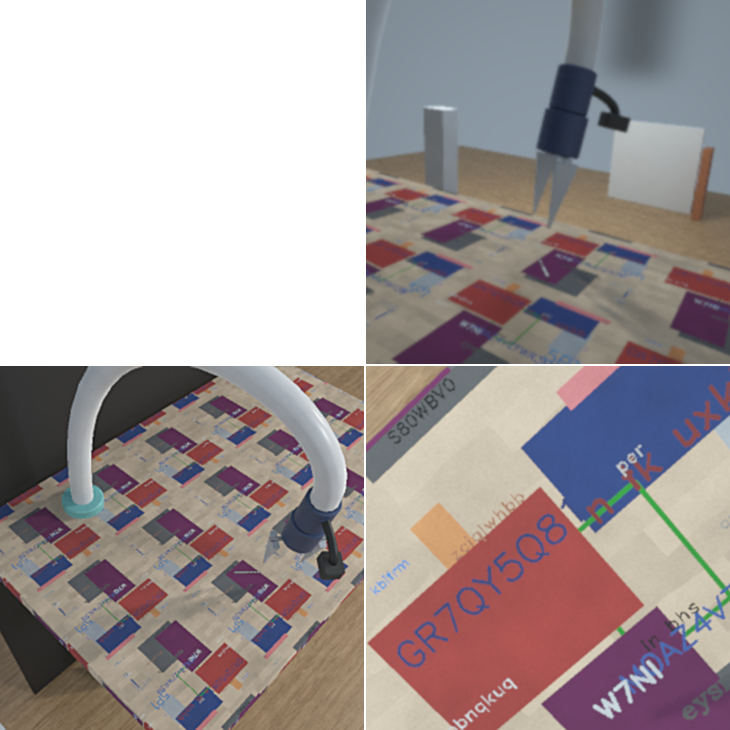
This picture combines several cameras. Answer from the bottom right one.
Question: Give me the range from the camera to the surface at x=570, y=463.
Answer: 18.1 centimetres

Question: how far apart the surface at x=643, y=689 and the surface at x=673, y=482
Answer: 7.4 centimetres

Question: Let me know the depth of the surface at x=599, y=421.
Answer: 18.0 centimetres

